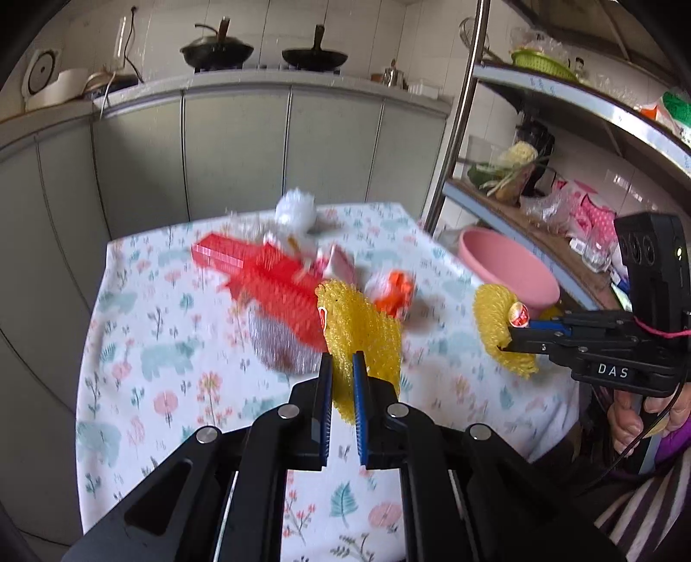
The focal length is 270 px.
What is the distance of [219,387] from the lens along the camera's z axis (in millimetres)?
189

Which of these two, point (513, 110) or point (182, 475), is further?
point (513, 110)

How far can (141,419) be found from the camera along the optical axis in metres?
0.15

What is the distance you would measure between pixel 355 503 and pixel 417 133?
51.92 inches

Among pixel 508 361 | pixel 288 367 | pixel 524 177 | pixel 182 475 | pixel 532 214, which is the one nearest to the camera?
pixel 182 475

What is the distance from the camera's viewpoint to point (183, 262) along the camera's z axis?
0.30 metres

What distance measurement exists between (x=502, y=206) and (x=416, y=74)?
44.88 inches

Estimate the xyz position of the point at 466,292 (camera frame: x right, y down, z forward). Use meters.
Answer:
(0.168, -0.003, 0.337)

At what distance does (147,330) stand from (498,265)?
0.63 meters

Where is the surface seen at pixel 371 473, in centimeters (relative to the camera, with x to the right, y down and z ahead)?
(2.0, 12.4, 15.5)

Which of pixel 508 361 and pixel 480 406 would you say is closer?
pixel 508 361

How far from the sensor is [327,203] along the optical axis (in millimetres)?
1144

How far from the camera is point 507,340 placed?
0.15m

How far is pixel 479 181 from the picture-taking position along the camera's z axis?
0.62 metres

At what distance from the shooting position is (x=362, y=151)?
1029 mm

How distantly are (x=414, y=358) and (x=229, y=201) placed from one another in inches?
38.42

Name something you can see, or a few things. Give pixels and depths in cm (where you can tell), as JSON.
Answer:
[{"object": "white wad", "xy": [296, 210], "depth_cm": 35.0}, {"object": "orange wrapper", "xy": [395, 290], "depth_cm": 23.7}, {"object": "silver foil sheet", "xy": [277, 342], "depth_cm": 22.0}, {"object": "yellow foam fruit net", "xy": [361, 329]}, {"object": "floral tablecloth", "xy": [143, 346], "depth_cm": 19.7}, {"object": "metal shelf rack", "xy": [562, 100]}]

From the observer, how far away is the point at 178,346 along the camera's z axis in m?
0.21
